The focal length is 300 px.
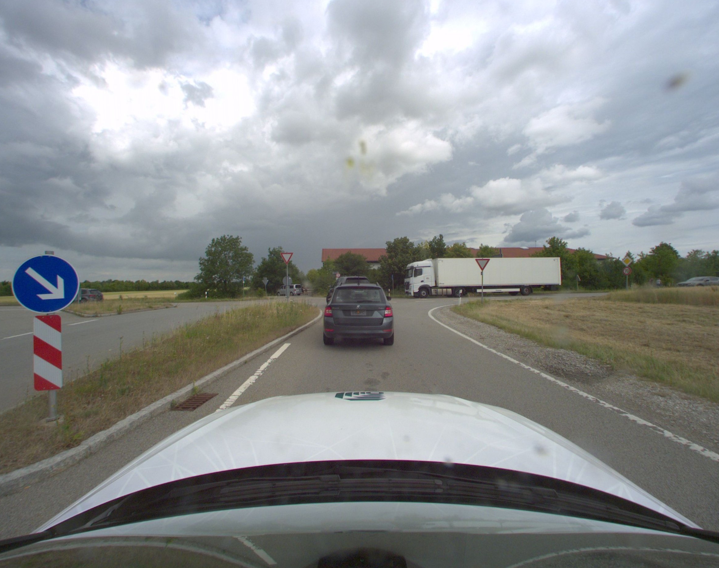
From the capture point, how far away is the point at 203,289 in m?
38.9

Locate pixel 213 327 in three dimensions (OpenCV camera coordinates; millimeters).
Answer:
(-4105, 1199, 8319)

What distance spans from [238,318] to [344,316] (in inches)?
236

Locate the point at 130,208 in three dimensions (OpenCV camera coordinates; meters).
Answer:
(-2.57, -0.84, 3.28)

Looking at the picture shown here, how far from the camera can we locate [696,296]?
15528 mm

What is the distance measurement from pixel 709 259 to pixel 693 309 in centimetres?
5544

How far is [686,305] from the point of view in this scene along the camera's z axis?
48.8 feet

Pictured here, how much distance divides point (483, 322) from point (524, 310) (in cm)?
561

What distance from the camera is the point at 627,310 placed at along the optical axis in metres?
14.0

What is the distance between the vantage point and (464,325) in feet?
34.3

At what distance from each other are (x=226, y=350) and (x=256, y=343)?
27.7 inches

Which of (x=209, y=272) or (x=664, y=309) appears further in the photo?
(x=209, y=272)

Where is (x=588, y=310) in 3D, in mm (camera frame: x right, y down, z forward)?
(10918, 1226, 14395)

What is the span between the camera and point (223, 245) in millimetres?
39049

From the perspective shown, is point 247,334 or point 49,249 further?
point 247,334

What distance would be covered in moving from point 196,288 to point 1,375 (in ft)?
120

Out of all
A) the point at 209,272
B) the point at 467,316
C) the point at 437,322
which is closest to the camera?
the point at 437,322

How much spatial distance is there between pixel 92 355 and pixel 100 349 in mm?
708

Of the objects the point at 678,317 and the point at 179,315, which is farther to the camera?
the point at 179,315

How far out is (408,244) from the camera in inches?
1677

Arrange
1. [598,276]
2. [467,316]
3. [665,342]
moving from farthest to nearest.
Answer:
[598,276] > [467,316] > [665,342]

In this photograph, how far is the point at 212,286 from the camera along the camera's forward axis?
39590 mm

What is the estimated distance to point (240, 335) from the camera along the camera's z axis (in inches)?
291
